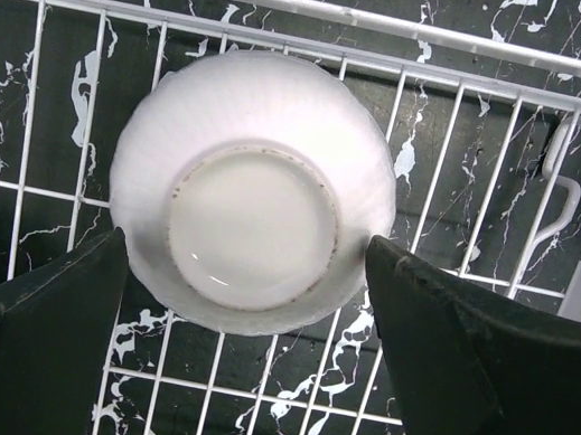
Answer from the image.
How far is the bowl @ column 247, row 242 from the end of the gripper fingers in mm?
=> approx. 19 mm
